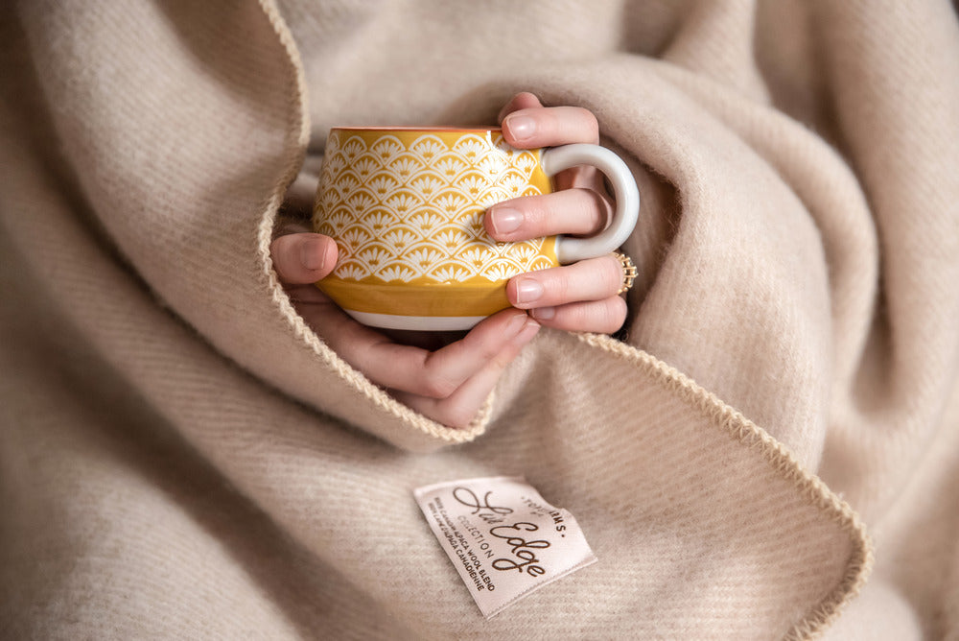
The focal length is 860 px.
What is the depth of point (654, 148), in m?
0.362
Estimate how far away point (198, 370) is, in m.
0.397
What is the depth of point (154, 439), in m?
0.441
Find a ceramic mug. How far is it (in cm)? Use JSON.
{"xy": [442, 220], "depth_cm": 30.0}
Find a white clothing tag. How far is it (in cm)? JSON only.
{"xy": [503, 537], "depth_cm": 34.8}
